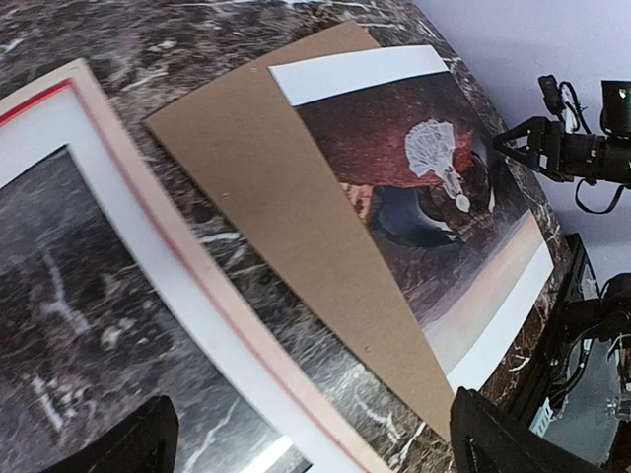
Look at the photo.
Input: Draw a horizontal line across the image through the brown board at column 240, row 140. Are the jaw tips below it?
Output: yes
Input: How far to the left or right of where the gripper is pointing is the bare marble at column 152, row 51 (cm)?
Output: left: 14.5
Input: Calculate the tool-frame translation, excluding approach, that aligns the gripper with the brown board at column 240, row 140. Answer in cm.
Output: left: 5.8, up: 5.2
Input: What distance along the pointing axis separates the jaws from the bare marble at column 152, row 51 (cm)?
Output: 23.7
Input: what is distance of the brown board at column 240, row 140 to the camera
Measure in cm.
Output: 26.5
